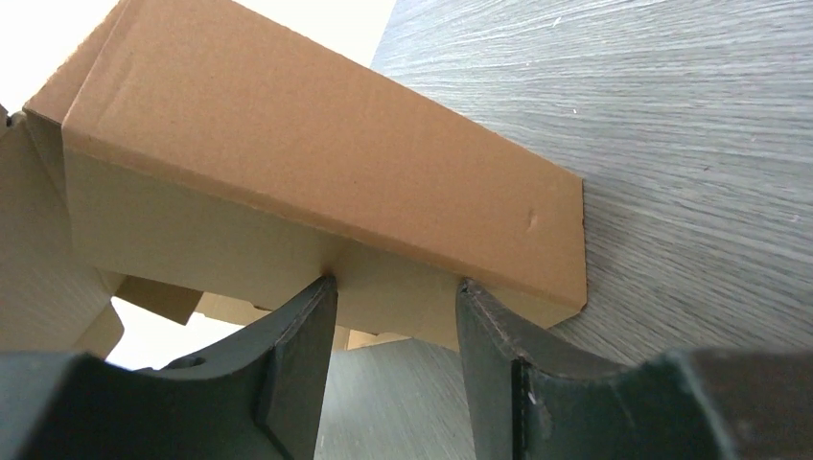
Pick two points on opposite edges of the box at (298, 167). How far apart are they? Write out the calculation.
Physical span ≈ 18.6 cm
Opposite edges: (30, 101), (583, 237)
Span in the image = √((583 - 30)² + (237 - 101)²) = 569 px
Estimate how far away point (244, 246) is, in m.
0.131
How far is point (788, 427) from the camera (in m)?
0.030
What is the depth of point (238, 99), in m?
0.120
